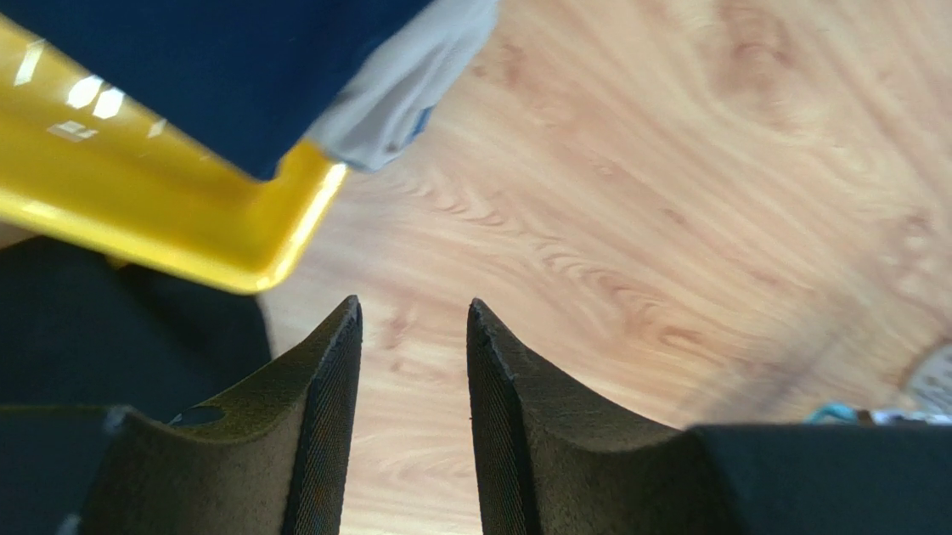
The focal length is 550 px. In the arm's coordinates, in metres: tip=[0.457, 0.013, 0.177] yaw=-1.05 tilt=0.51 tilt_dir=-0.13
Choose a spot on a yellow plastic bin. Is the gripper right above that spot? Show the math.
Yellow plastic bin: pixel (2, 130)
Spot straight below the gripper: (334, 168)
Offset right in the picture ≈ -0.132 m
Offset up in the picture ≈ 0.019 m
Picture right, in the arm's axes = (cos(yaw), sin(yaw)) = (cos(-1.05), sin(-1.05)) = (0.498, -0.867)
Picture up, in the arm's axes = (-sin(yaw), cos(yaw)) = (0.867, 0.498)
Move = offset right * picture right + offset up * picture up = -0.132 * (0.498, -0.867) + 0.019 * (0.867, 0.498) = (-0.049, 0.124) m
New position = tip + move = (0.457, 0.013) + (-0.049, 0.124) = (0.408, 0.137) m
Length of the move = sqrt((-0.049)^2 + 0.124^2) = 0.133 m
Lined up (within 0.02 m)? 0.133 >= 0.02, so no
